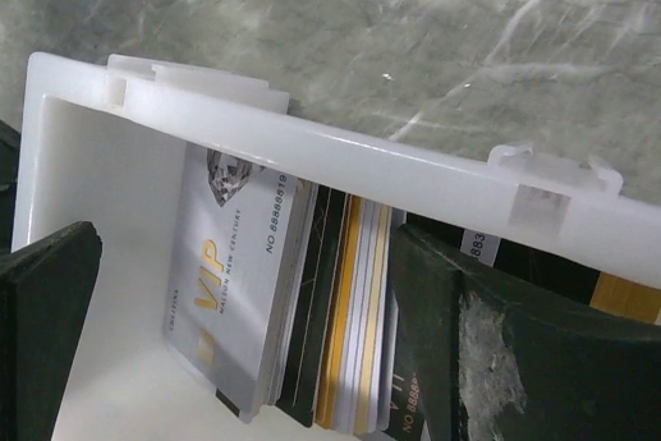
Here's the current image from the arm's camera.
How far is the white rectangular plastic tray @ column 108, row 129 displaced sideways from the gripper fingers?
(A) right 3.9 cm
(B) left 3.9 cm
B
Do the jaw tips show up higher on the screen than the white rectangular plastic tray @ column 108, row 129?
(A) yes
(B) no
B
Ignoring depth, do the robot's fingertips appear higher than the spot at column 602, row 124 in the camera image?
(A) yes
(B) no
B
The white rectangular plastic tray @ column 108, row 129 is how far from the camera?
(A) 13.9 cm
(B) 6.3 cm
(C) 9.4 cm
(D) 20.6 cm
A
